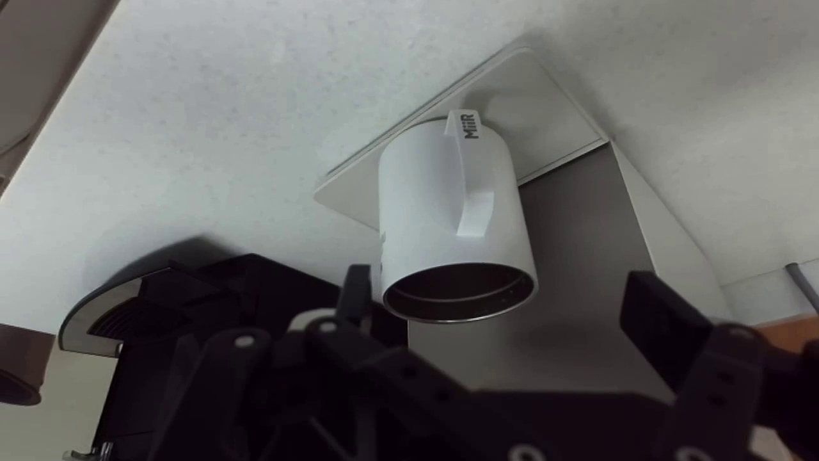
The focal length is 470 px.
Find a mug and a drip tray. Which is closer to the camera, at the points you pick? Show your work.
Mug: pixel (442, 185), depth ~ 23.8 cm
Drip tray: pixel (543, 109), depth ~ 27.4 cm
Comparison: 23.8 < 27.4
Answer: mug
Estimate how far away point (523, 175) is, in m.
0.322
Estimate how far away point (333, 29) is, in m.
0.247
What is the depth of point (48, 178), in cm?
34.3
